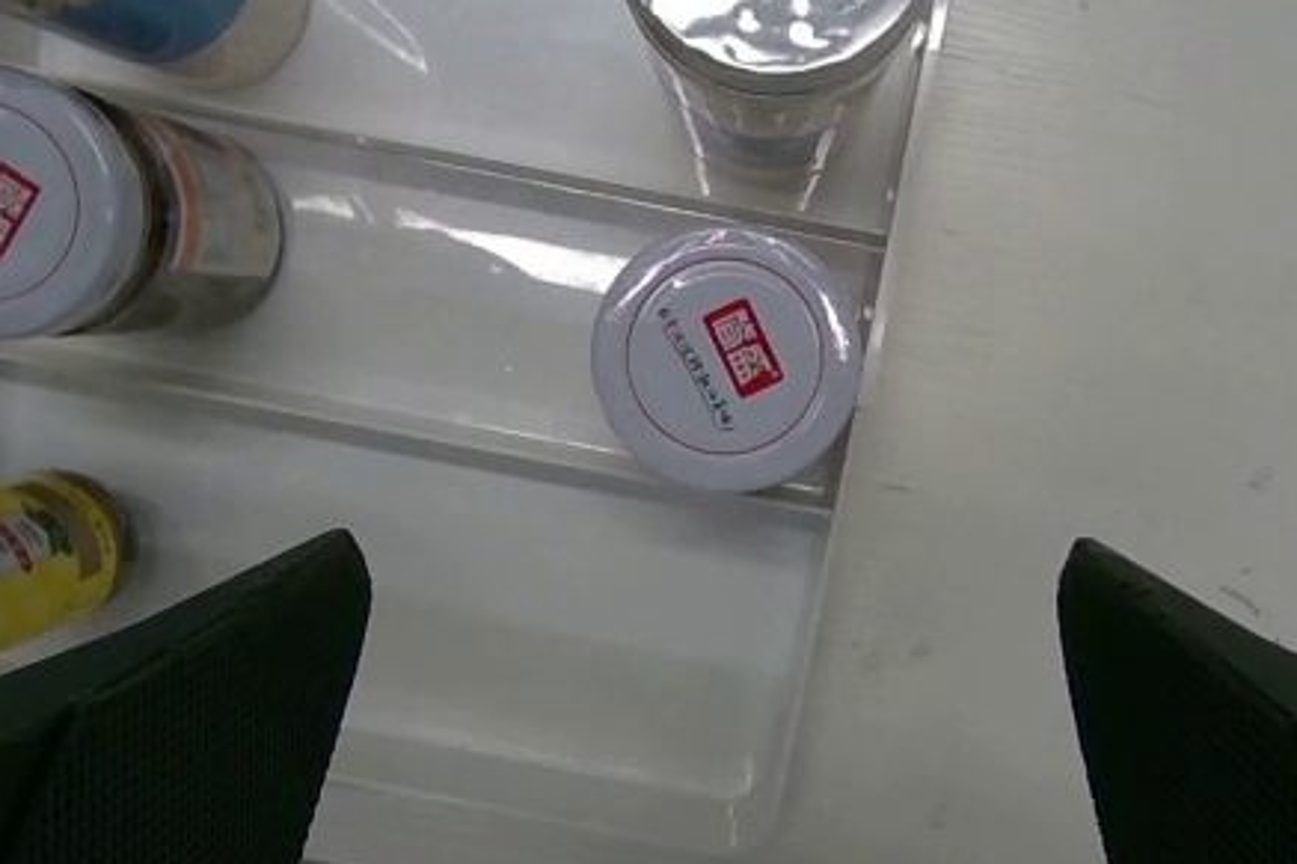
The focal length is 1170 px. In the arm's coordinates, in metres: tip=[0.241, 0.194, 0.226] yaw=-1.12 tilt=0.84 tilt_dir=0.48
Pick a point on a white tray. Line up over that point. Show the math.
White tray: pixel (595, 633)
Going straight down, the gripper lands at: (744, 484)
Offset right in the picture ≈ -0.050 m
Offset up in the picture ≈ -0.056 m
Picture right, in the arm's axes = (cos(yaw), sin(yaw)) = (cos(-1.12), sin(-1.12)) = (0.436, -0.900)
Picture up, in the arm's axes = (-sin(yaw), cos(yaw)) = (0.900, 0.436)
Move = offset right * picture right + offset up * picture up = -0.050 * (0.436, -0.900) + (-0.056) * (0.900, 0.436) = (-0.072, 0.021) m
Goal = tip + move = (0.241, 0.194) + (-0.072, 0.021) = (0.169, 0.215) m
Length of the move = sqrt((-0.072)^2 + 0.021^2) = 0.075 m
Lined up before moving (within 0.02 m)? 0.075 >= 0.02, so no
